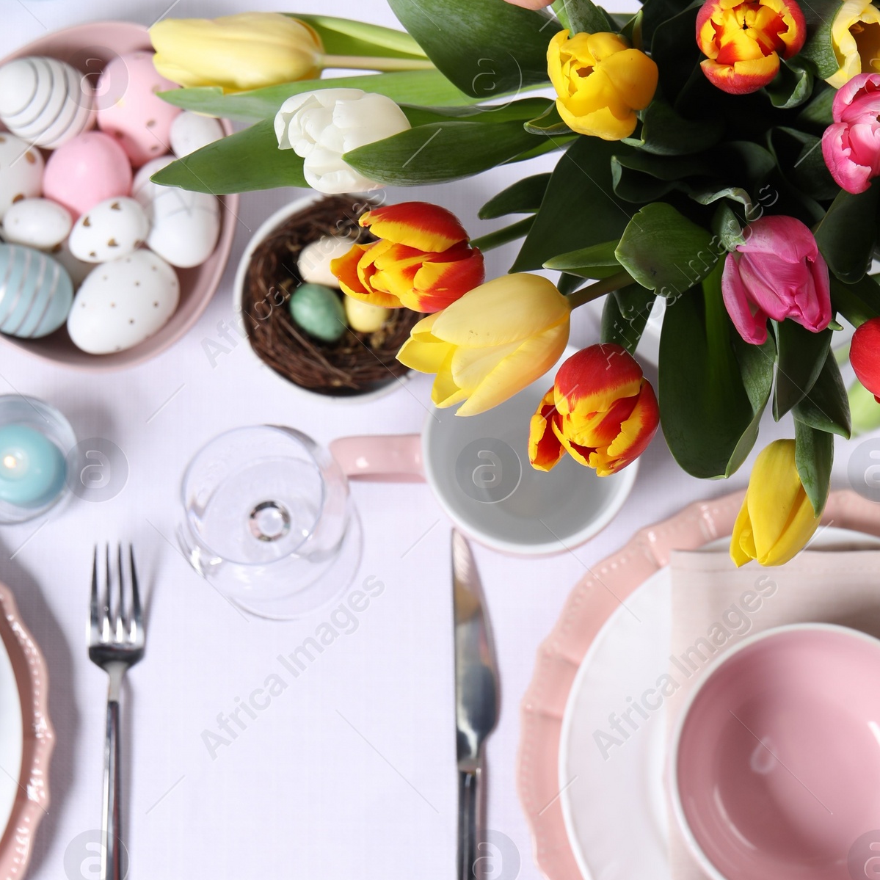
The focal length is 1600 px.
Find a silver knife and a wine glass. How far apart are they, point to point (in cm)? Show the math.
Silver knife: pixel (470, 752), depth ≈ 71.0 cm
Wine glass: pixel (269, 522), depth ≈ 74.3 cm
Gap in the image plane ≈ 13.2 cm
Depth gap = 74.3 - 71.0 = 3.3 cm
Distance = √(gap in the image plane² + depth gap²) = √(13.2² + 3.3²) = 13.6 cm
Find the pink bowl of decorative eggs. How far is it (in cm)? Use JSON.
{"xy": [73, 202], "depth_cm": 72.8}
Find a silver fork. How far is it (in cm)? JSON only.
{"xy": [114, 660], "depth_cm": 72.2}
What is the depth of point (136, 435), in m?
0.744
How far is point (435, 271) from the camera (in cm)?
44.6
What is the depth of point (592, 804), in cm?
69.5
